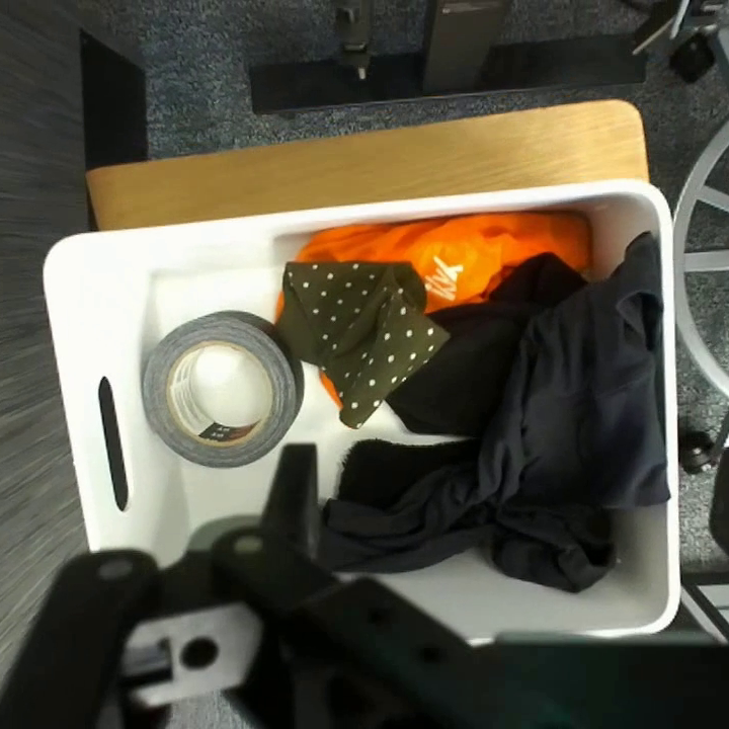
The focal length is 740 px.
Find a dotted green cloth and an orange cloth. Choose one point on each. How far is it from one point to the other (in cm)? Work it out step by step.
Dotted green cloth: at (354, 324), depth ≈ 55.1 cm
Orange cloth: at (478, 242), depth ≈ 54.0 cm
Difference across the image ≈ 10.8 cm
Depth difference = 55.1 − 54.0 = 1.1 cm
Distance = √(difference across the image² + depth difference²) = √(10.8² + 1.1²) = 10.9 cm
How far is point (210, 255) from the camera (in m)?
0.574
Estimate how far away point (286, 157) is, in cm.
60.0
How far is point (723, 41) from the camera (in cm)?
111.0
